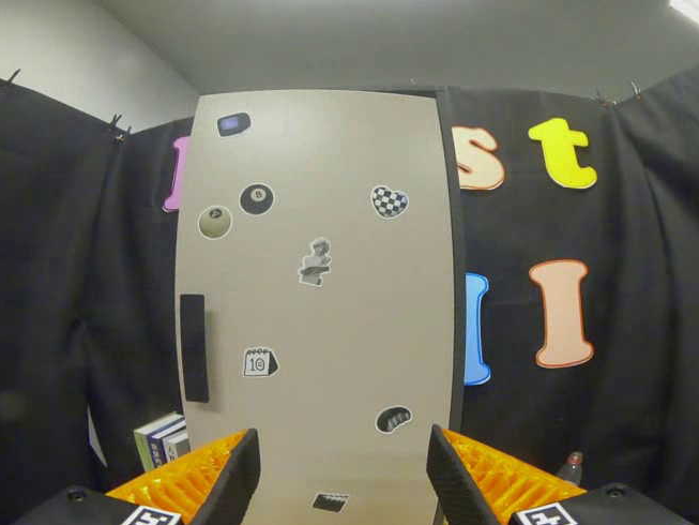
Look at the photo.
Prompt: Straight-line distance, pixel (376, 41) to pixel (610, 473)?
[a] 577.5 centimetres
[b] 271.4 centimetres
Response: [b]

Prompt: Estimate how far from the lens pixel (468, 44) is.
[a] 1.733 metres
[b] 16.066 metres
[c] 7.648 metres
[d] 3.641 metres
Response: [a]

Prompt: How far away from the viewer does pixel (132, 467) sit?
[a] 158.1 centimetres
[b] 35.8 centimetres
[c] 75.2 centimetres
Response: [c]

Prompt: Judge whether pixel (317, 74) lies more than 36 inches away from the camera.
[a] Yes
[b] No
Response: [a]

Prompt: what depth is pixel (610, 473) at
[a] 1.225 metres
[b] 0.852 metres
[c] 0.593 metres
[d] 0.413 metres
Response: [c]

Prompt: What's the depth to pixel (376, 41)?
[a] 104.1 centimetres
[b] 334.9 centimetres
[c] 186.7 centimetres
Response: [c]

